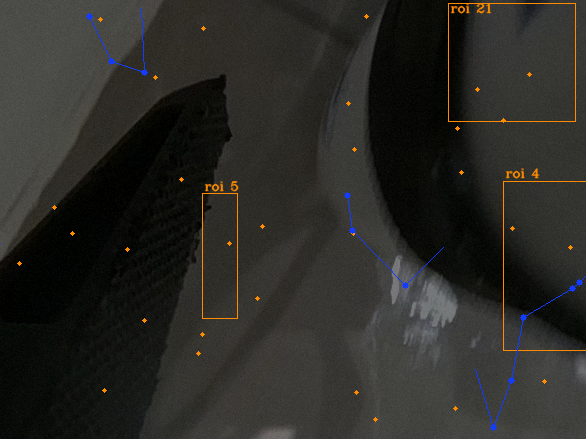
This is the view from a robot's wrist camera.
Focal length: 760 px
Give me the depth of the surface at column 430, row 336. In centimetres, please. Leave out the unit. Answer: 25
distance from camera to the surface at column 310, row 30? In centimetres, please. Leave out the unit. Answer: 25
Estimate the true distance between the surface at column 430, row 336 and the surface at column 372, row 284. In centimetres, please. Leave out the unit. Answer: 3
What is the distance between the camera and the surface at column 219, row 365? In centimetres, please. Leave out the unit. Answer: 25
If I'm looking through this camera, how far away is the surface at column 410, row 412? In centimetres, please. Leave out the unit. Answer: 26
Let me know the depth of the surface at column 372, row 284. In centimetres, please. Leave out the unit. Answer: 25
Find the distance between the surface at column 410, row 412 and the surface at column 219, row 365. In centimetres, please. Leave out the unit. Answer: 6
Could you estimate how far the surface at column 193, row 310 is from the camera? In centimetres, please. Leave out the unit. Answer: 25
